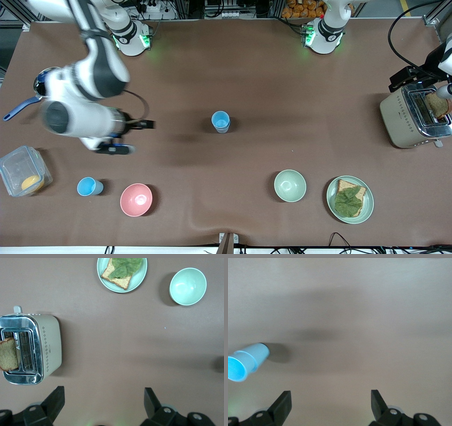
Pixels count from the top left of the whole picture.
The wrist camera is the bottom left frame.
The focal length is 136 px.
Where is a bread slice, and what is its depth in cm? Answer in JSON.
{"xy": [8, 357], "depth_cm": 44.9}
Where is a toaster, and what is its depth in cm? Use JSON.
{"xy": [45, 349], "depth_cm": 48.9}
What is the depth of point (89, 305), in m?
0.594
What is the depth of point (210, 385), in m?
0.634
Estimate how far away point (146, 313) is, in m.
0.587
